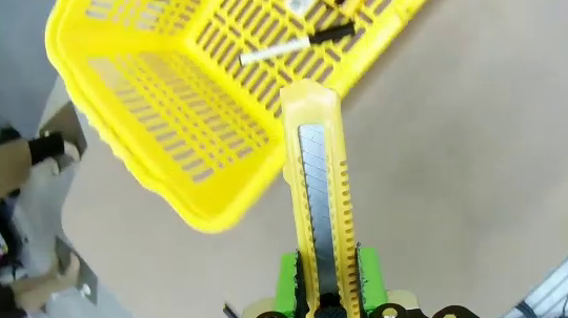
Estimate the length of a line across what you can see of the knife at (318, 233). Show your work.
Real size: about 2.1 cm
Edges: (297, 235), (354, 231)
Apparent size = sqrt((354 - 297)^2 + (235 - 231)^2) = 57 px
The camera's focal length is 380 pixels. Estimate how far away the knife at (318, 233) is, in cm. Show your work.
Distance = focal length * real size / apparent size = 380 * 2.1 / 57 = 14.0 cm
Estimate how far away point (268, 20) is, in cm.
41.4
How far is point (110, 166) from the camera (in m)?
0.53
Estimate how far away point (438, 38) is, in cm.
37.4
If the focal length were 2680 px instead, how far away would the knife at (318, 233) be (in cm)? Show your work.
Distance = focal length * real size / apparent size = 2680 * 2.1 / 57 = 98.7 cm
